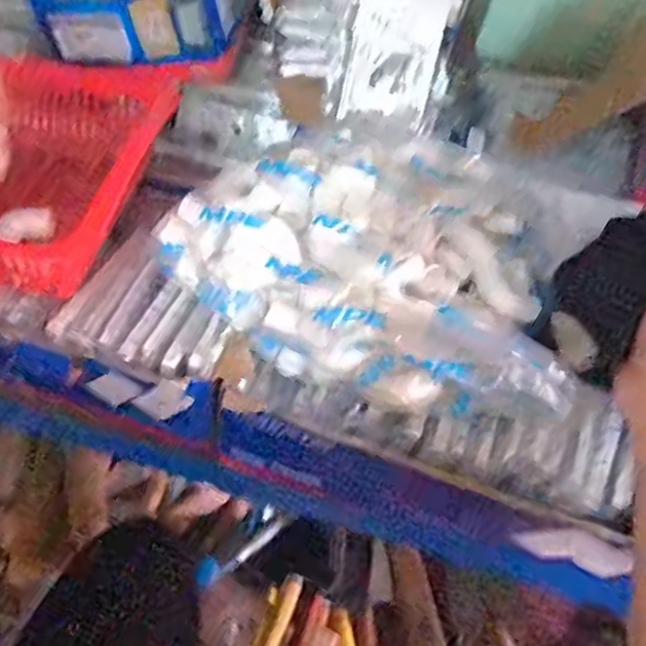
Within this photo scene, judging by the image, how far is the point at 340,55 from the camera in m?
0.598

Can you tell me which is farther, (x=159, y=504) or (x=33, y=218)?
(x=159, y=504)

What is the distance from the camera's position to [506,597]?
96.6cm

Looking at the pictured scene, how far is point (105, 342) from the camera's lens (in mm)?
473

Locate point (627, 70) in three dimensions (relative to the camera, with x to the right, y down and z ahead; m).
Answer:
(0.256, -0.215, 0.629)

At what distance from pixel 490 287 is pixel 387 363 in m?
0.104

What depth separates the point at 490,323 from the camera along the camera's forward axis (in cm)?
47.9

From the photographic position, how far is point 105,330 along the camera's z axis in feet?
1.571

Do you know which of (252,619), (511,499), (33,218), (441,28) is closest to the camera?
(511,499)

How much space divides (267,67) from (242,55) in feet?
0.084

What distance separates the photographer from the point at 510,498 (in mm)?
451

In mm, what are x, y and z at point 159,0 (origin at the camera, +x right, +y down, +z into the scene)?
(-137, -271, 586)

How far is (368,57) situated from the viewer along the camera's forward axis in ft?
1.956

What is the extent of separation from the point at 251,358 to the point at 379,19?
0.310 meters

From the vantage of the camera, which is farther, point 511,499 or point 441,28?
point 441,28

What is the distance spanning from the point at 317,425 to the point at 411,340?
8.0 cm

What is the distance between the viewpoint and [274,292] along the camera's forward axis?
462mm

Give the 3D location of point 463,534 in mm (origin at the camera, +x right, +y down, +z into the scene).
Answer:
(178, 270, 969)

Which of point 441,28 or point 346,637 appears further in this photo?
point 346,637

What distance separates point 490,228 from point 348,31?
21.8cm

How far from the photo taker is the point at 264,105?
0.666 metres

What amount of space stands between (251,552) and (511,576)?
13.14 inches

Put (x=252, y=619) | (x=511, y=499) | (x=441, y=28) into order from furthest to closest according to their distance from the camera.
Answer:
1. (x=252, y=619)
2. (x=441, y=28)
3. (x=511, y=499)
